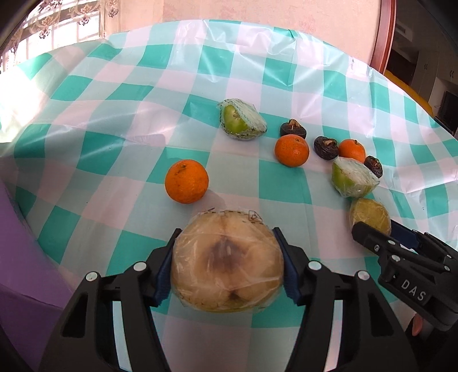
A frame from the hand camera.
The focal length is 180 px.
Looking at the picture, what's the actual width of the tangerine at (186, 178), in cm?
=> I'd estimate 3.5cm.
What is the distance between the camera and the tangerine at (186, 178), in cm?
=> 13.4cm from the camera.
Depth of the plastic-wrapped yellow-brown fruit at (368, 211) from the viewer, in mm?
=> 132mm.
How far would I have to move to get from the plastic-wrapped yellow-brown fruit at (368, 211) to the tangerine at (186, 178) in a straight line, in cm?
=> Close to 17.2cm.
